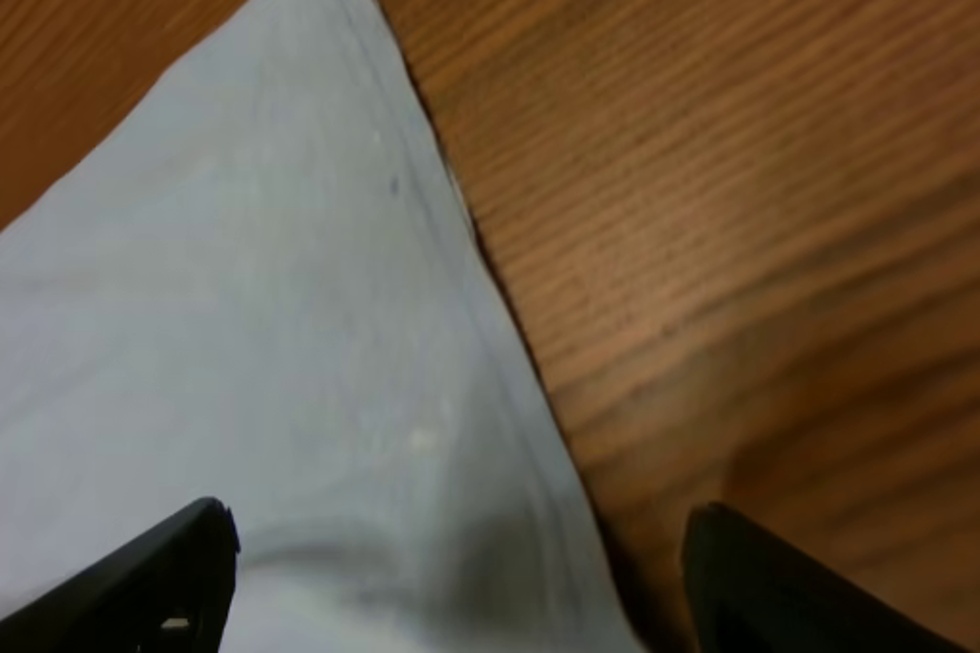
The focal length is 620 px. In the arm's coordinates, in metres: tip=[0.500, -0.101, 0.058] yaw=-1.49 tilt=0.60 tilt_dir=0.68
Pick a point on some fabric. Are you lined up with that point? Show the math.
Fabric: pixel (222, 334)
Spot straight below the gripper: (553, 459)
Gap right in the image ≈ -0.109 m
Gap up in the image ≈ 0.031 m
Image right, in the arm's axes = (cos(yaw), sin(yaw)) = (cos(-1.49), sin(-1.49)) = (0.081, -0.997)
Image up, in the arm's axes = (-sin(yaw), cos(yaw)) = (0.997, 0.081)
Move = gap right · image right + gap up · image up = -0.109 · (0.081, -0.997) + 0.031 · (0.997, 0.081) = (0.022, 0.111) m
Goal = tip + move = (0.500, -0.101) + (0.022, 0.111) = (0.522, 0.010) m
Distance to move = √(0.022² + 0.111²) = 0.113 m
Lined up (within 0.02 m)? 0.113 ≥ 0.02, so no
